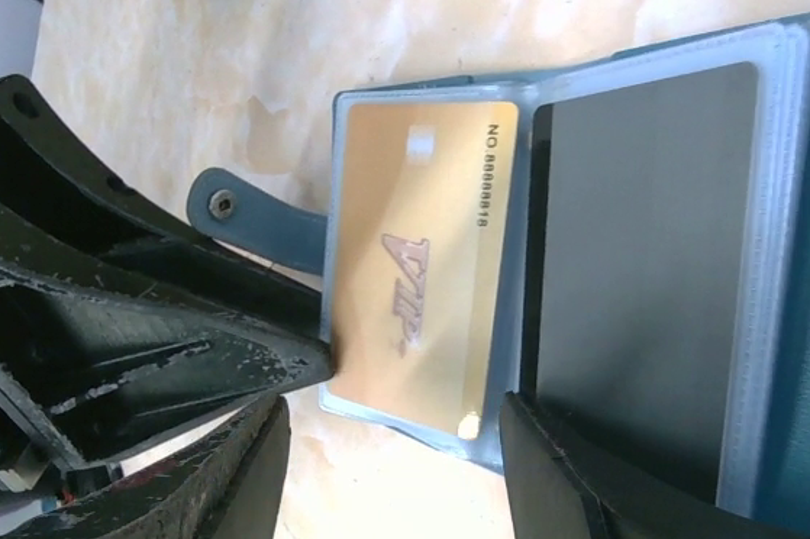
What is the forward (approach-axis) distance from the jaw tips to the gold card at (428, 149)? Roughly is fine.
Around 2 in
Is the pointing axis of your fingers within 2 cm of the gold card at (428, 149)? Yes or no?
No
